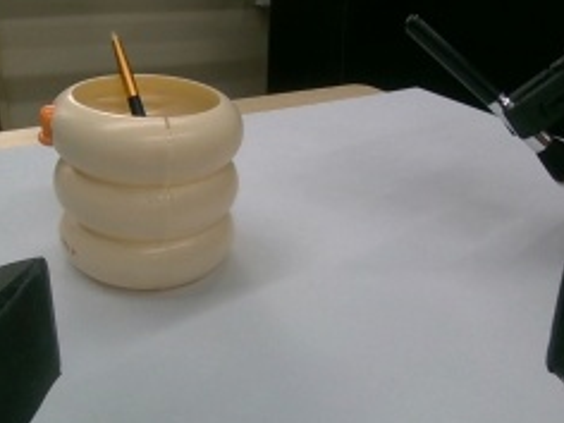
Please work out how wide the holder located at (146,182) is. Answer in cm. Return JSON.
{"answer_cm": 9.8}

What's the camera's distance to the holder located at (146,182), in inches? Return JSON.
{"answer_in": 9.9}

